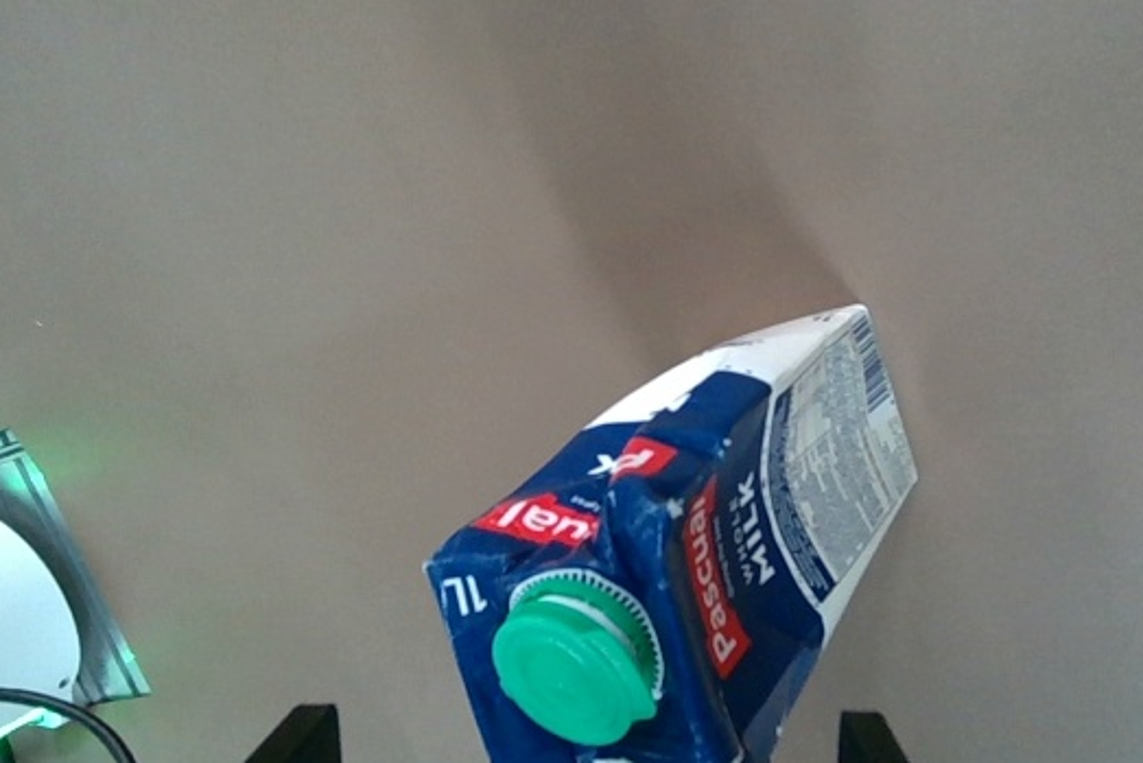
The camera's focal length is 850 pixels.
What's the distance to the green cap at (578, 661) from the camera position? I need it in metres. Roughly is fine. 0.15 m
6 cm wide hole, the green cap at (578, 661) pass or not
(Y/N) Y
